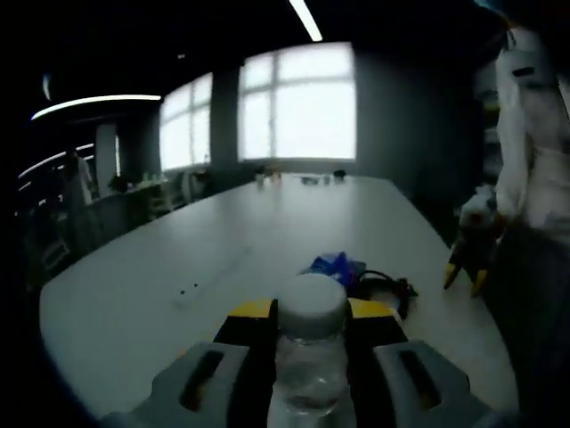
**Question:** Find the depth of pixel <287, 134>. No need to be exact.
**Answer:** 242 centimeters.

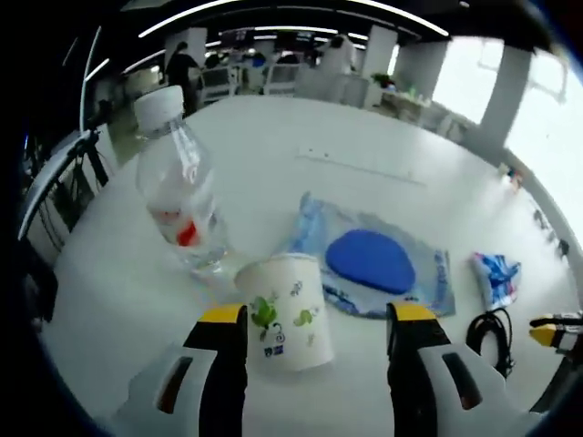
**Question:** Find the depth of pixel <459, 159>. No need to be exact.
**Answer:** 60 centimeters.

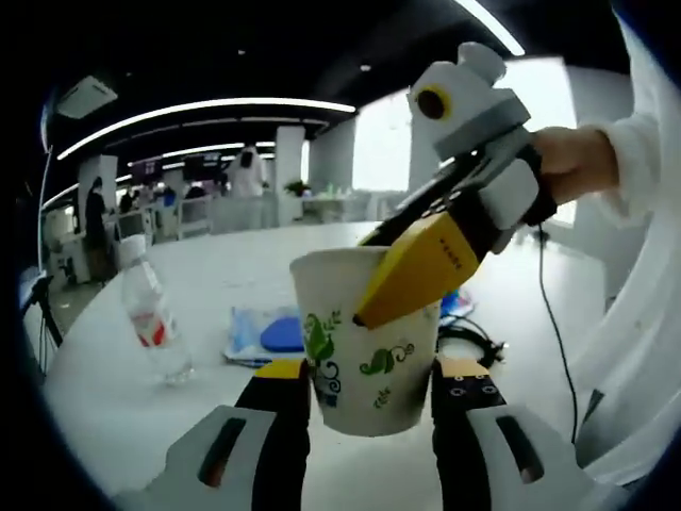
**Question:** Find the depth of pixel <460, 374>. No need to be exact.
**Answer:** 8 centimeters.

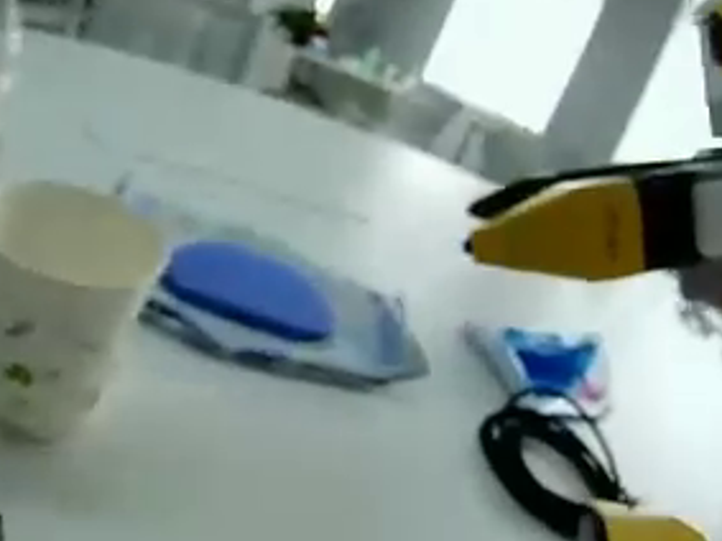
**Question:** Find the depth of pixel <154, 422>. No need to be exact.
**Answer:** 21 centimeters.

